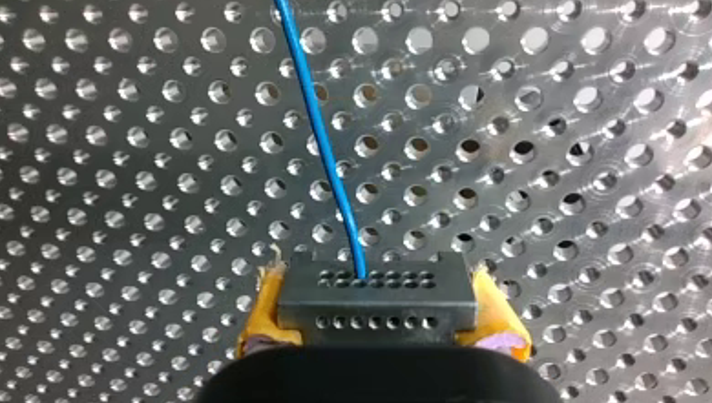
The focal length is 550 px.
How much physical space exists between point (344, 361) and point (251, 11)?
0.164 meters

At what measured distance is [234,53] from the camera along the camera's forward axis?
217 millimetres

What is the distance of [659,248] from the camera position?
210mm

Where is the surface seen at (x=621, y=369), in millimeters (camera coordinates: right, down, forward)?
(114, 72, 233)

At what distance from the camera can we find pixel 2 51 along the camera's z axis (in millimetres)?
238

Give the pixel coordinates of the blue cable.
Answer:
[316,124]

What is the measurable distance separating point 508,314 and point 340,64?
0.126 meters

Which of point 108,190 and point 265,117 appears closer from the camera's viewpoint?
point 265,117

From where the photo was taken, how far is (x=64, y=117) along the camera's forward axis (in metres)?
0.244

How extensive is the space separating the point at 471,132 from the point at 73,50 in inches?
6.51

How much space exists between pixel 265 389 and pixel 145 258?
208mm

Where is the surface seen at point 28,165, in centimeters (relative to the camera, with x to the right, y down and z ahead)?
(-15.1, -1.7, 25.8)

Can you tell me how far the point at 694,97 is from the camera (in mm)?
188

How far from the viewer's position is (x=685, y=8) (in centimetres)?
17.9

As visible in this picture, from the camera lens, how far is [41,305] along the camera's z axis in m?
0.291

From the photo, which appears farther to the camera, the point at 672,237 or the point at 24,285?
the point at 24,285

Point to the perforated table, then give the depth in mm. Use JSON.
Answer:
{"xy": [617, 163], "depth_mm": 201}

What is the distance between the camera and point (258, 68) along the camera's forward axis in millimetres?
217

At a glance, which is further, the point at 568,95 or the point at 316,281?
the point at 568,95

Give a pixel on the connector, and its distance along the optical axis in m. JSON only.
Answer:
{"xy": [376, 296], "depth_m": 0.114}
